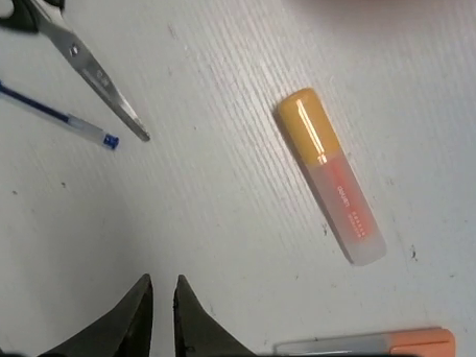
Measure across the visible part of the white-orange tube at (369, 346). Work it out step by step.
Actual span ≈ 11.6 cm
Opposite edges: (275, 346), (455, 346)
Span in the image = 455 - 275 = 180 px
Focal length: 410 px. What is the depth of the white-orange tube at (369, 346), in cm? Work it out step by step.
Depth = focal length × actual span / span in the image = 410 × 11.6 / 180 = 26.4 cm
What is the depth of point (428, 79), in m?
0.250
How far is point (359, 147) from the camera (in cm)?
26.0
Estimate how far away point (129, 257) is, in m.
0.282
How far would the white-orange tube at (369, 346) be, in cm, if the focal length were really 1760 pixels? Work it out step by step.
Depth = focal length × actual span / span in the image = 1760 × 11.6 / 180 = 113.4 cm
